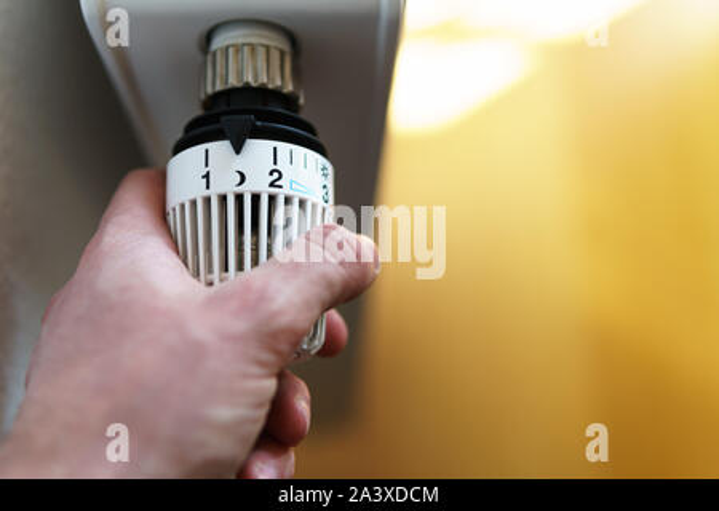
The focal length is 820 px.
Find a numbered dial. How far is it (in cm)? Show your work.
Location: (250, 171)
Opposite edges: (168, 171), (333, 173)
Size in pixels = √((333 - 168)² + (173 - 171)²) = 165 px
Real size ≈ 5.2 cm
Distance from the camera = focal length · real size / size in pixels = 820 · 5.2 / 165 = 25.8 cm
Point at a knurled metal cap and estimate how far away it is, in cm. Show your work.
Location: (250, 59)
Opposite edges: (206, 56), (291, 61)
Size in pixels = √((291 - 206)² + (61 - 56)²) = 85 px
Real size ≈ 2.9 cm
Distance from the camera = focal length · real size / size in pixels = 820 · 2.9 / 85 = 28.0 cm
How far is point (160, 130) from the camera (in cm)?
32.5
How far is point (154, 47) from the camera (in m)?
0.288
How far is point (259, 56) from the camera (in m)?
0.281
